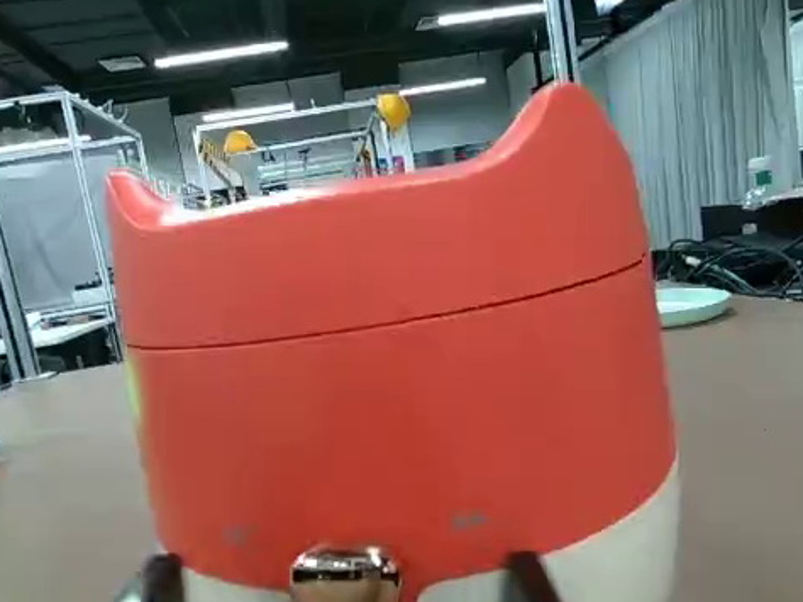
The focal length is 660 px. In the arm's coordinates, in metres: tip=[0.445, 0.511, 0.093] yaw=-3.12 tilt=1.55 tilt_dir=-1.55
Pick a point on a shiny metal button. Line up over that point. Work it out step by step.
Shiny metal button: at (344, 589)
Spot straight below the gripper: (350, 566)
Gap right in the image ≈ -0.002 m
Gap up in the image ≈ -0.006 m
Image right, in the arm's axes = (cos(yaw), sin(yaw)) = (cos(-3.12), sin(-3.12)) = (-1.000, -0.022)
Image up, in the arm's axes = (-sin(yaw), cos(yaw)) = (0.022, -1.000)
Move = gap right × image right + gap up × image up = -0.002 × (-1.000, -0.022) + (-0.006) × (0.022, -1.000) = (0.002, 0.006) m
Goal = tip + move = (0.445, 0.511) + (0.002, 0.006) = (0.447, 0.517) m
Distance to move = √(0.002² + 0.006²) = 0.006 m
Lined up already (within 0.02 m)? 0.006 < 0.02, so yes
